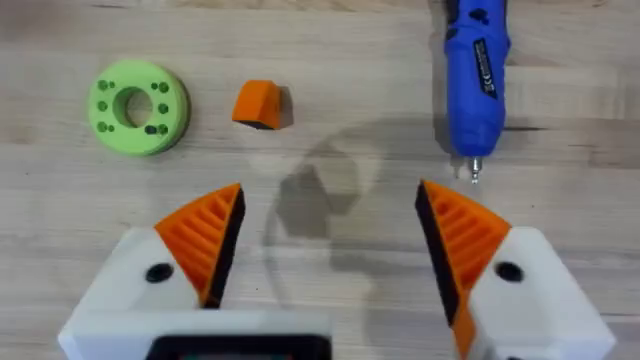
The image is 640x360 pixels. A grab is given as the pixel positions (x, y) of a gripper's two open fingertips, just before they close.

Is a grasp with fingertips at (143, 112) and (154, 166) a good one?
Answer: Yes

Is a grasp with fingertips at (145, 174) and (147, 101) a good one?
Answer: Yes

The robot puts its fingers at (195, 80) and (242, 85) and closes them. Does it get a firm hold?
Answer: No

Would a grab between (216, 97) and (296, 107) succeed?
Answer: Yes

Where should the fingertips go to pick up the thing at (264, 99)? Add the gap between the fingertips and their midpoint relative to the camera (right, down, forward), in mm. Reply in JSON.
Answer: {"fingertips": [[230, 101], [283, 103]], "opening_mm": 43, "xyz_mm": [-54, -58, 294]}

